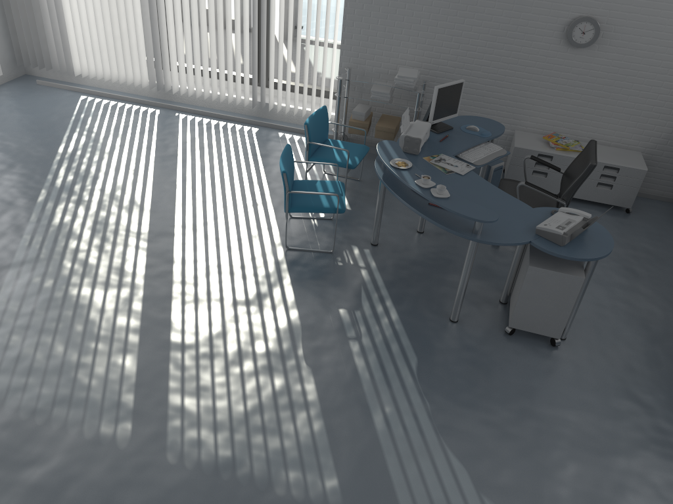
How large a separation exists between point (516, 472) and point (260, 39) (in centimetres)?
545

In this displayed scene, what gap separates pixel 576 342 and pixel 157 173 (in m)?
3.99

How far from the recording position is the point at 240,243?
15.7ft

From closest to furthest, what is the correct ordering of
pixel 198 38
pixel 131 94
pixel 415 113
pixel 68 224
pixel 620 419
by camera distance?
pixel 620 419 < pixel 68 224 < pixel 415 113 < pixel 198 38 < pixel 131 94

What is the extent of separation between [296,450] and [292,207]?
6.53ft

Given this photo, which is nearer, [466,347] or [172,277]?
[466,347]

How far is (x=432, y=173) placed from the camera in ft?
14.4

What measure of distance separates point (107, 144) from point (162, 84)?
4.37 ft

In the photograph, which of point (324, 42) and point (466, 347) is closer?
point (466, 347)

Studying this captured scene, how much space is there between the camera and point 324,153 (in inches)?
211

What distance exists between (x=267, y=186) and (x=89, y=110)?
2.65 m

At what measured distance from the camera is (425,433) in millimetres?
3362

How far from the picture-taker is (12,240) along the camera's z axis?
455cm

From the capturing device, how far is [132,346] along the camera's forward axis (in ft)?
12.3

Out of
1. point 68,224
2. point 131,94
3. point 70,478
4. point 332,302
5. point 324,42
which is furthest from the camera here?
point 131,94

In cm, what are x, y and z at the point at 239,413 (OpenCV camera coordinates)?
(-56, 94, 337)

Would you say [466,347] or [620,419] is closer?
[620,419]

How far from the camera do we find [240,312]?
4.08 meters

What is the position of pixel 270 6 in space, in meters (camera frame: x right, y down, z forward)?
(-0.68, -2.54, 6.03)

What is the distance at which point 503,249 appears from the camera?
5010 mm

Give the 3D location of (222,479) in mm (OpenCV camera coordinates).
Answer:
(-591, 1180, 3019)

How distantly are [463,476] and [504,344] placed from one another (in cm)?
116

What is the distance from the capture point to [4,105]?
6.62 metres
